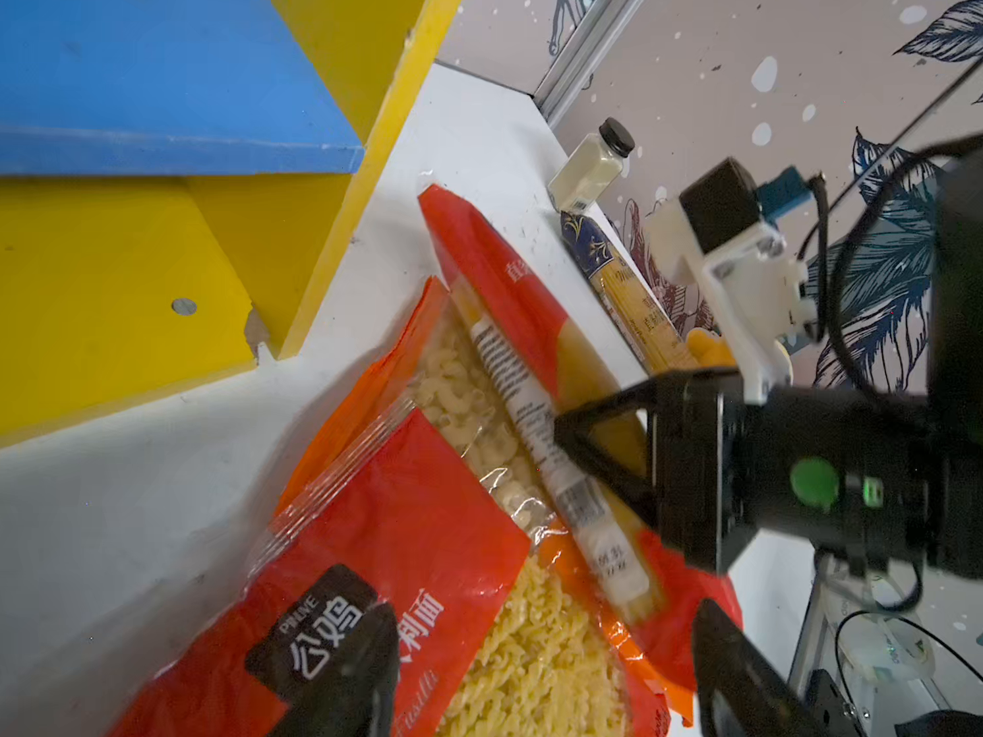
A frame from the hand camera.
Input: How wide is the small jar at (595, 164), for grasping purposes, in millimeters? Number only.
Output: 53
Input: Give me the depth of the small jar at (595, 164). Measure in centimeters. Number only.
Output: 48.9
